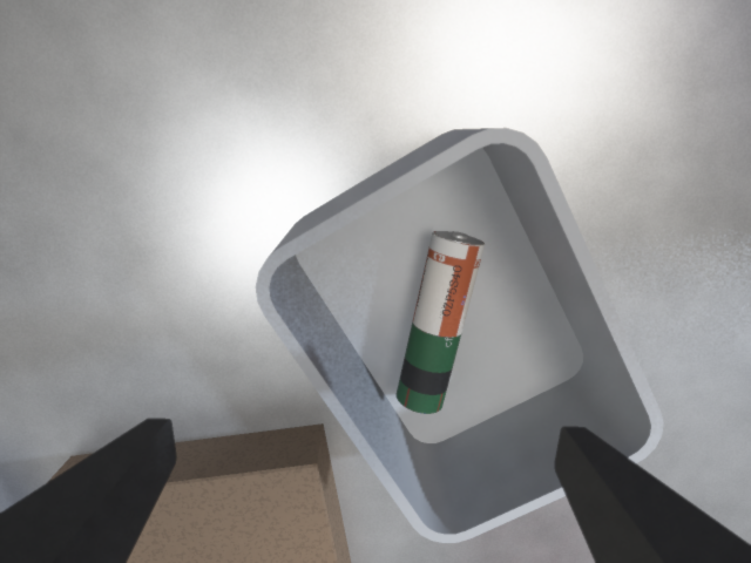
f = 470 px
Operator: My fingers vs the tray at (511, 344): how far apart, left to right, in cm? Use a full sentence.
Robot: Centering the tool tip on the tray at (511, 344) calls for a sideways translation of 6 cm to the right.
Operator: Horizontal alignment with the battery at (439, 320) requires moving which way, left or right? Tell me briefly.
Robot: The battery at (439, 320) lies to the gripper's right.
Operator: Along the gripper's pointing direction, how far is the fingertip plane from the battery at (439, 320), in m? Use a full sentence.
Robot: The approach depth from the fingertips to the battery at (439, 320) is about 0.07 m.
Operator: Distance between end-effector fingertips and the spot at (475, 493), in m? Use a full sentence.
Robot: The distance separating the spot at (475, 493) from the fingertips is 0.09 m.
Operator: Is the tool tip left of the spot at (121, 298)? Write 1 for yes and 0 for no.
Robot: 0
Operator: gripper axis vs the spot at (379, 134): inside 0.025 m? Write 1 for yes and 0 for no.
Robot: 0
